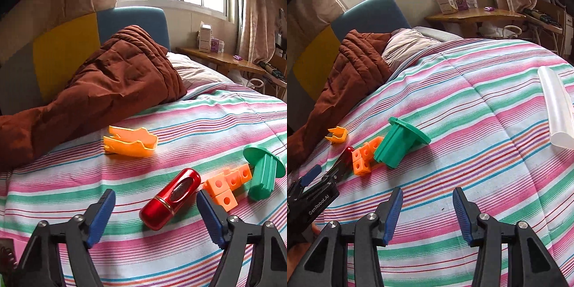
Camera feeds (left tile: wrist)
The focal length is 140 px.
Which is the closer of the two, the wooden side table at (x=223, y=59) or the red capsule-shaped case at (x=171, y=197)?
The red capsule-shaped case.
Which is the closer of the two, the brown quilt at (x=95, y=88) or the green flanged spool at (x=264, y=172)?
The green flanged spool.
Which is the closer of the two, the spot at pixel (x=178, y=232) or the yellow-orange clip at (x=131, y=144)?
The spot at pixel (x=178, y=232).
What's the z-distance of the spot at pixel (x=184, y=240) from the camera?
0.099m.
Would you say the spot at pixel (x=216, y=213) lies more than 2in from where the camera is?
Yes.
